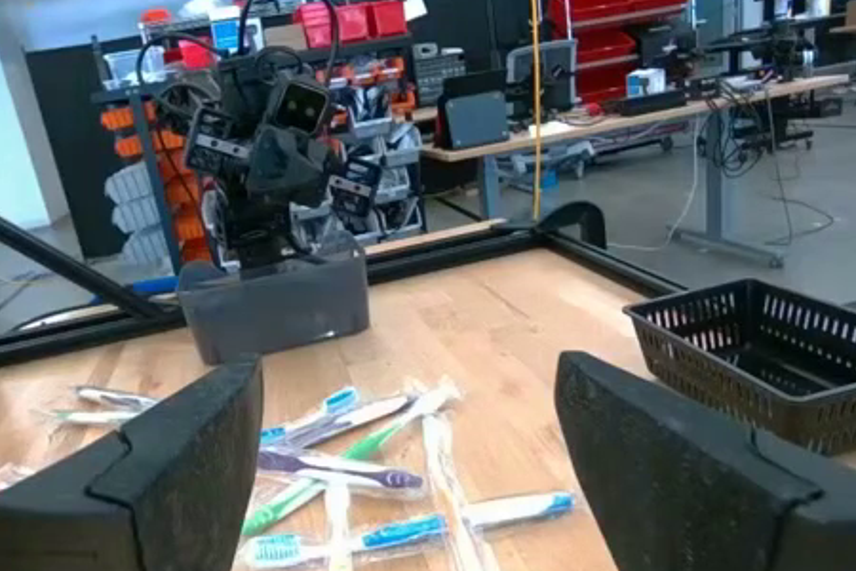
> If the gripper moved right, as seen from its wrist camera, would that carry it toward the pale toothbrush located at column 533, row 507?
Yes.
> Measuring sideways from the black basket located at column 822, row 374, which edge of the frame, right or left, could a ruler reach only in the longest distance?
Left.
> Pulling the black basket located at column 822, row 374 toward the side edge of the photo it's closest to: right or left?
Right.
